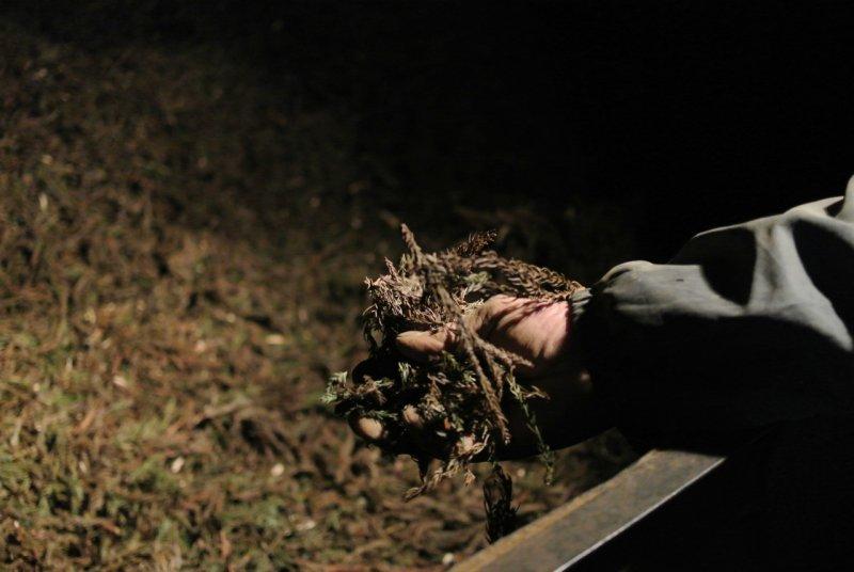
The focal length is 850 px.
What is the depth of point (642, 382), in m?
0.477
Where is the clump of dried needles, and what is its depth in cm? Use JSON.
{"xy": [460, 370], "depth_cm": 50.8}
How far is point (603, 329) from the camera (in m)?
0.489
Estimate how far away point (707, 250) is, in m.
0.487
